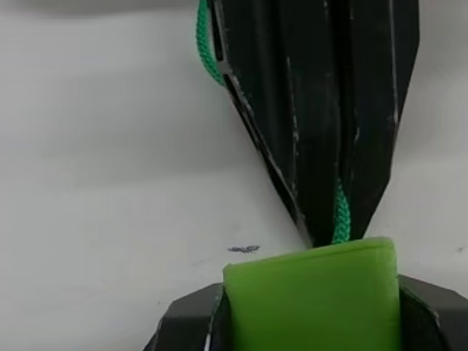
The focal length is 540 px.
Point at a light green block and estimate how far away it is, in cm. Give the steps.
Location: (317, 331)
Endpoints: (234, 343), (399, 334)
Size in the image = √((399 - 234)² + (343 - 334)²) = 165 px
True size ≈ 2.6 cm
Distance from the camera = focal length · true size / size in the image = 540 · 2.6 / 165 = 8.5 cm
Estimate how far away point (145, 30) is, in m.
0.116
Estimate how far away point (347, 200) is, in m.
0.096
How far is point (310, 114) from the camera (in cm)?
8.9
